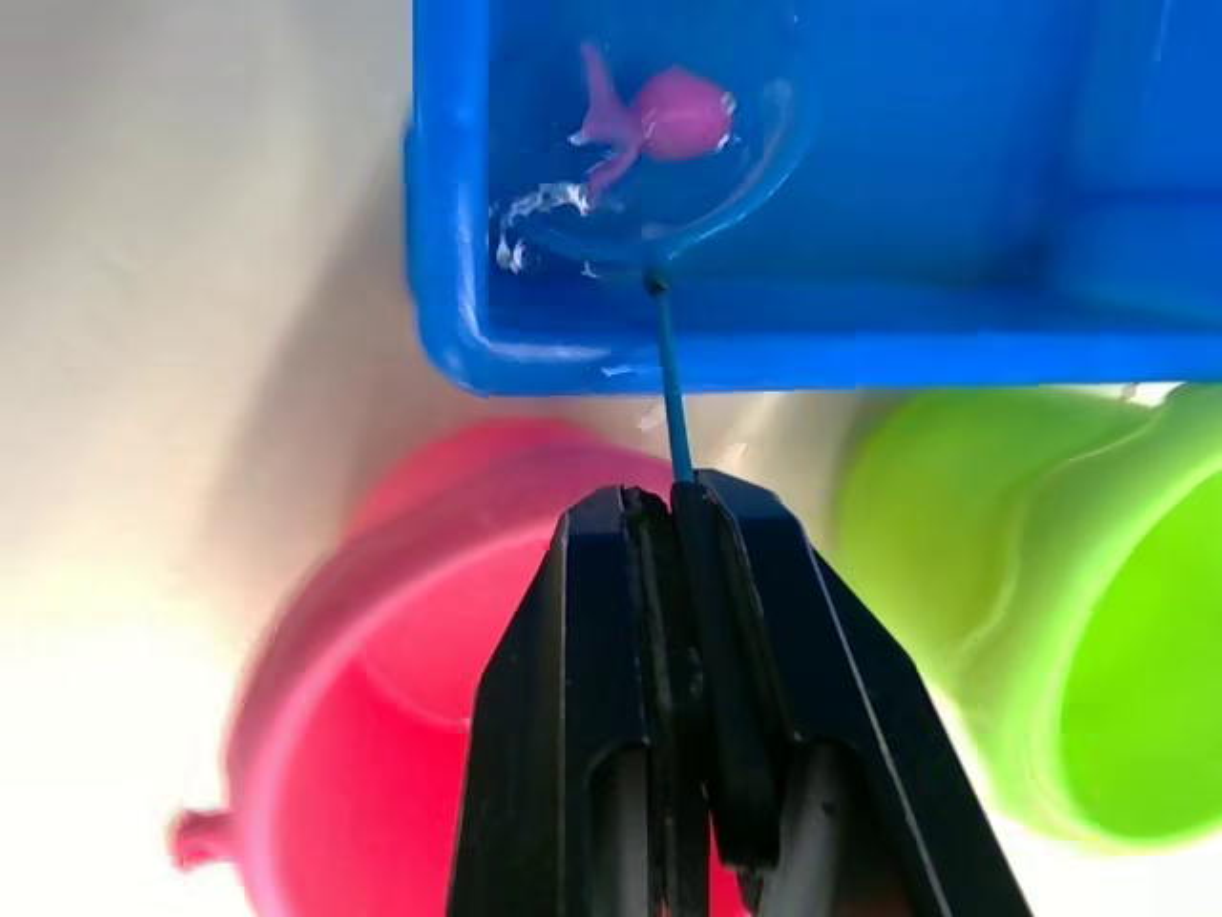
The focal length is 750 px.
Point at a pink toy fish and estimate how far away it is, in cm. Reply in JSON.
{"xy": [680, 115], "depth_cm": 16.1}
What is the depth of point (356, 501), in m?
0.192
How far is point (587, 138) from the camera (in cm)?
16.4
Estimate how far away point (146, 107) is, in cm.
15.4
